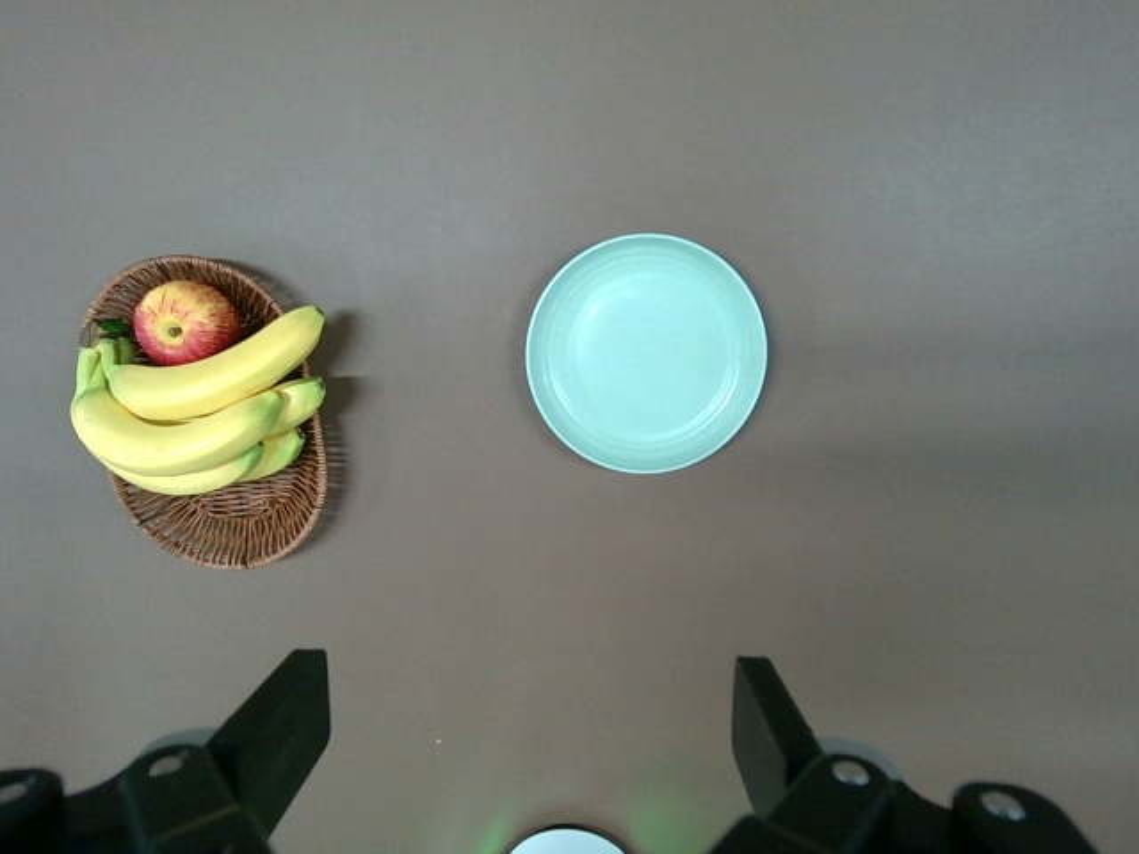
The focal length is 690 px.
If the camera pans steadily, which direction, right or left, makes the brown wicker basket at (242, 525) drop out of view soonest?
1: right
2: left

1: right

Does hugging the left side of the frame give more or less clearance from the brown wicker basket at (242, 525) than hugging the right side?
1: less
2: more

1: less

